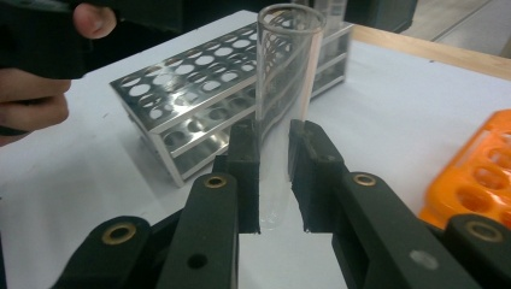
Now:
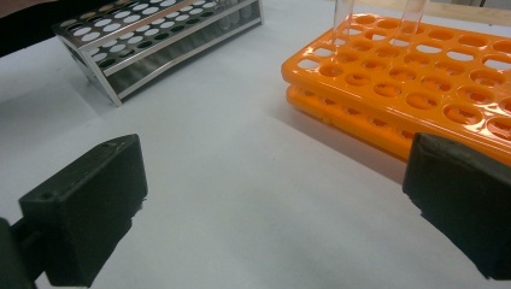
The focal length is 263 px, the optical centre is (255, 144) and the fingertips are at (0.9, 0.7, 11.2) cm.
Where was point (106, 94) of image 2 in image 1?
[167, 171]
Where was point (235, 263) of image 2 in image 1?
out of view
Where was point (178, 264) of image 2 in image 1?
out of view
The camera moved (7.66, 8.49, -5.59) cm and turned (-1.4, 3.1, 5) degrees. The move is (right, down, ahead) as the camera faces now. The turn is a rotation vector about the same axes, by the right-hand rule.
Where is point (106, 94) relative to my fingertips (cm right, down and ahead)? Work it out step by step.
Same point in image 1: (167, 171)
Lens distortion: small
Corrected for the turn = (167, 171) rotated by (1.4, -3.1, -5) degrees = (154, 173)
Parallax in y = 173 - 94 = 79 px
Pixels from centre = 173 - 144 = 29 px
Depth = (focal length · move down - pixels from centre · move ahead) / parallax = (263 · 8.49 - 29 · (-5.59)) / 79 = (2232.87 - (-162.11)) / 79 = 2394.98 / 79 = 30.3 cm
Right of the camera = (x - centre x) · depth / focal length = (106 - 255) · 30.3 / 263 = -17.2 cm
Down from the camera = (y - centre y) · depth / focal length = (94 - 144) · 30.3 / 263 = -5.8 cm
From the fingertips = (right, down, depth) - fingertips = (-17.2, -5.8, 30.3) - (0.9, 0.7, 11.2) = (-18.1, -6.5, 19.1) cm
Between the fingers? no
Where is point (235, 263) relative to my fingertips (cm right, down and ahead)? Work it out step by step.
Same point in image 1: out of view, so can't triangulate
Depth by eye ≈ 16.2 cm
Right of the camera = (x - centre x) · depth / focal length = (235 - 255) · 16.2 / 263 = -1.2 cm
Down from the camera = (y - centre y) · depth / focal length = (263 - 144) · 16.2 / 263 = 7.3 cm
From the fingertips = (right, down, depth) - fingertips = (-1.2, 7.3, 16.2) - (0.9, 0.7, 11.2) = (-2.1, 6.6, 5.0) cm
Between the fingers? no
